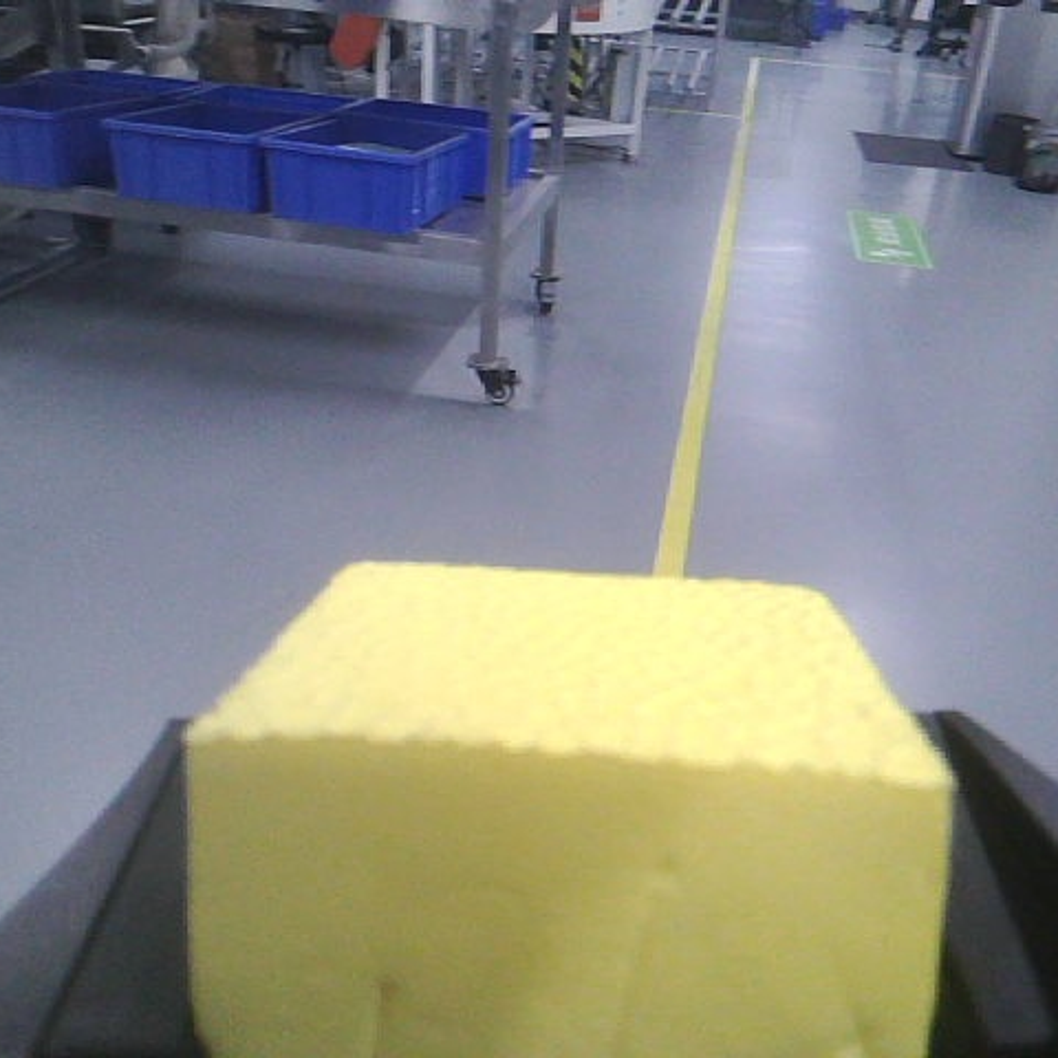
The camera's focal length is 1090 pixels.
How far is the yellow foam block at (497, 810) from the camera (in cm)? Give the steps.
True size ≈ 5.1 cm
Endpoints: (190, 810), (951, 810)
Apparent size = 951 − 190 = 761 px
Depth = focal length × true size / apparent size = 1090 × 5.1 / 761 = 7.3 cm
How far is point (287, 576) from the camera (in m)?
1.914
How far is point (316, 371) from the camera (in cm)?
273.1
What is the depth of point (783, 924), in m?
0.073
